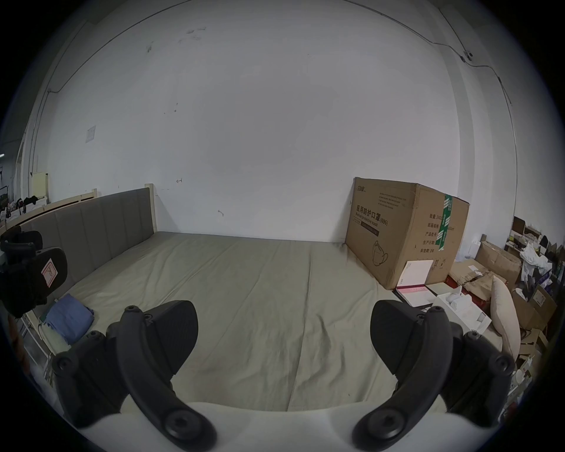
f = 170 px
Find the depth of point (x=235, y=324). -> approx. 43.5 centimetres
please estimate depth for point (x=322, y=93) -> approx. 88.3 centimetres
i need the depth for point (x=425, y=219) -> approx. 54.4 centimetres
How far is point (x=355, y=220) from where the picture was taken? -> approx. 105.4 centimetres
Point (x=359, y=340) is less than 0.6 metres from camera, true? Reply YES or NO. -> YES
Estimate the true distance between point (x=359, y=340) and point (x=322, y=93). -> approx. 134.0 centimetres
